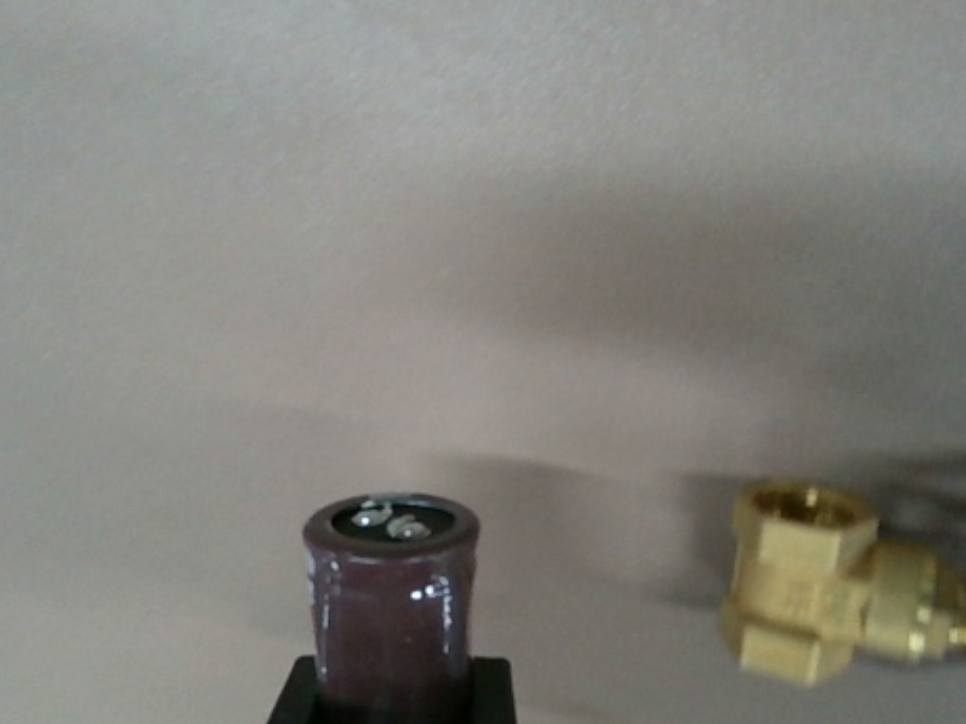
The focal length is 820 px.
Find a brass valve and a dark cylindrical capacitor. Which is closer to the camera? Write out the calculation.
Brass valve: at (847, 584), depth ≈ 15.4 cm
Dark cylindrical capacitor: at (386, 691), depth ≈ 13.1 cm
Depths: 13.1 < 15.4
Answer: dark cylindrical capacitor
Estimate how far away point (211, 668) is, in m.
0.223
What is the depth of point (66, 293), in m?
0.197
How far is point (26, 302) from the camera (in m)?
0.200
